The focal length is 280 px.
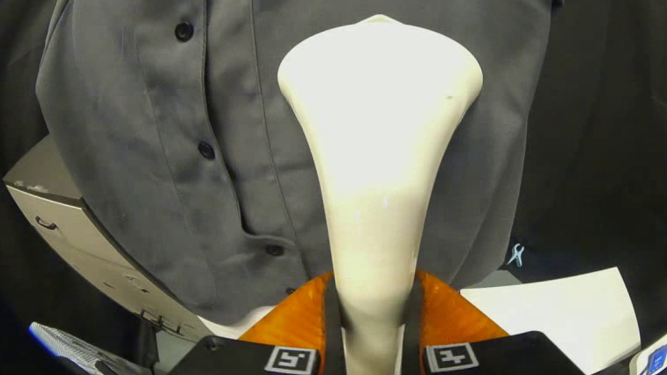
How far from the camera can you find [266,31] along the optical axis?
0.462ft

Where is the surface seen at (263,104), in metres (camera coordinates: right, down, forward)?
(-0.045, -0.058, 0.168)

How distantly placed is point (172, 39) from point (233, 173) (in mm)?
122

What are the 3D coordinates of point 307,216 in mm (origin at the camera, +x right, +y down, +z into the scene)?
(-20, 25, 209)

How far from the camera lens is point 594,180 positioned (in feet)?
2.495

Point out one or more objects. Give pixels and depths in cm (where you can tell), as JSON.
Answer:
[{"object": "white sheet", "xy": [561, 312]}, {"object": "garment steamer", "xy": [376, 181], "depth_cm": 11.1}, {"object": "grey shirt", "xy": [332, 4], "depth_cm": 13.1}, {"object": "buttons", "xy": [184, 31], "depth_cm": 14.2}, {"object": "black cloth wall", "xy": [666, 92]}, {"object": "pale cabinet", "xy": [68, 224]}]

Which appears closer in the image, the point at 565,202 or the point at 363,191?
the point at 363,191

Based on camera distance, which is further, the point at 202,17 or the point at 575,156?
the point at 575,156

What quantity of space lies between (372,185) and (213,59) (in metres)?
0.134

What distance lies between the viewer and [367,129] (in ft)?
0.366

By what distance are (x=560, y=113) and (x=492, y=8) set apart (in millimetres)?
933

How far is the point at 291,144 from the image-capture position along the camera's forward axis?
182 mm

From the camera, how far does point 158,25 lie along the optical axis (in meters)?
0.140

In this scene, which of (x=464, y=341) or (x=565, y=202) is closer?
(x=464, y=341)

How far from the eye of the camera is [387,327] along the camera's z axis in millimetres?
111

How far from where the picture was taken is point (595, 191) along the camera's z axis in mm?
779

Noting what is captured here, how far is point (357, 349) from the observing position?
0.115m

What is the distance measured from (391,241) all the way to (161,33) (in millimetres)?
210
